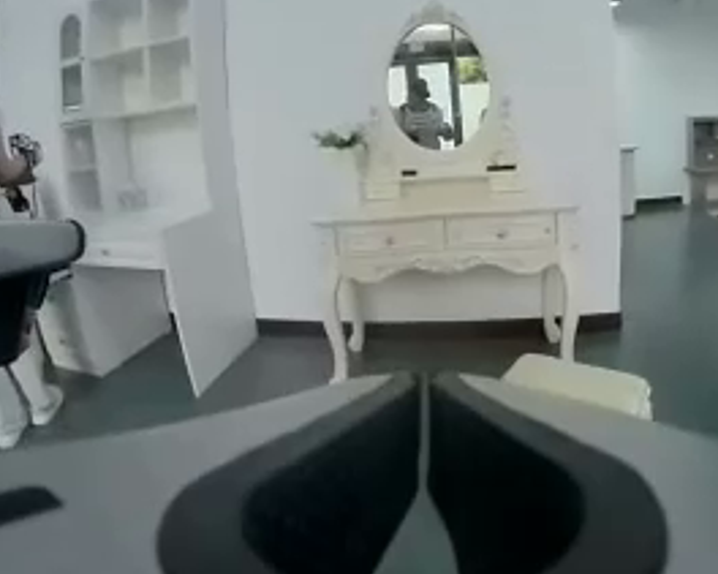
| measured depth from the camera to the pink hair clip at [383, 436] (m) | not found |
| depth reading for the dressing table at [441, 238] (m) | 1.43 |
